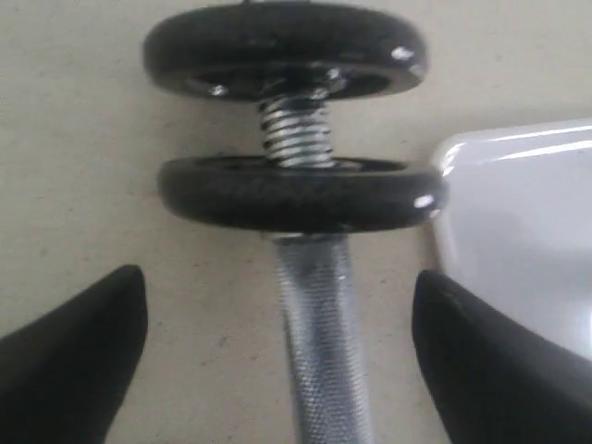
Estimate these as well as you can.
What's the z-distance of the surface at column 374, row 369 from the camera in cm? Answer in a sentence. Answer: The distance between the camera and the surface at column 374, row 369 comes out to 20.9 centimetres.
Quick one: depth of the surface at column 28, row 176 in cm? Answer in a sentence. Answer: The surface at column 28, row 176 appears at a camera distance of 15.8 centimetres.
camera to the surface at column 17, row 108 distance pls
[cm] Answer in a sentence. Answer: From the look of it, the surface at column 17, row 108 is 15.9 centimetres from the camera.
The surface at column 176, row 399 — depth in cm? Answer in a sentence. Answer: The surface at column 176, row 399 sits 17.0 centimetres from the camera.
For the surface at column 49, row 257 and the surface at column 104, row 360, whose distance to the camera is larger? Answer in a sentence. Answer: Of the pair the surface at column 49, row 257 and the surface at column 104, row 360, the one farther out is the surface at column 49, row 257.
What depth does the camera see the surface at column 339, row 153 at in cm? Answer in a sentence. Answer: The camera depth at the surface at column 339, row 153 is 21.8 centimetres.
